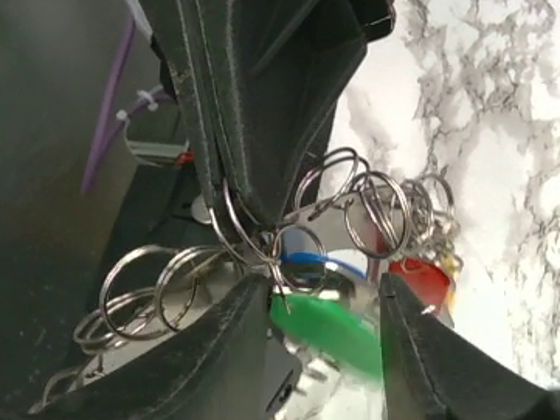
From where the picture was taken, the point at column 312, row 392 is about 43.0 cm away.
The Euclidean distance from the point at column 155, row 10 to the point at column 557, row 82 measures 47.4 cm.
The scene depth at the point at column 396, row 299 is 12.1 cm.
From the point at column 312, row 392 to the point at column 345, row 408 it is 2.6 cm.
The point at column 290, row 61 and the point at column 546, row 326 sit about 33.9 cm from each other.
The camera is separated from the point at column 345, row 408 by 42.0 cm.
